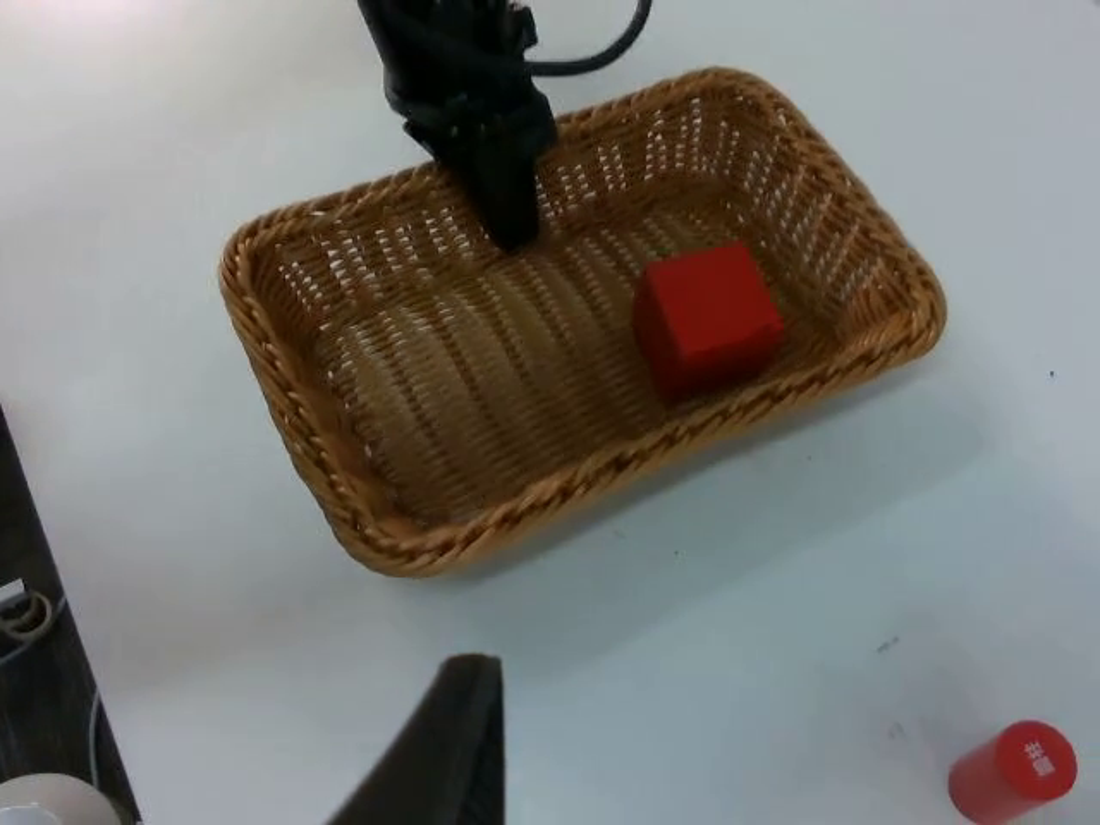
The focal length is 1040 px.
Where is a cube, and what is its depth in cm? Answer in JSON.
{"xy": [705, 320], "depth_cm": 48.3}
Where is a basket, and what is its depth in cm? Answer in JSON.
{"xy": [585, 327], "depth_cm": 54.7}
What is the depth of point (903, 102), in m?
0.65
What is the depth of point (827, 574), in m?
0.49
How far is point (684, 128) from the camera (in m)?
0.56
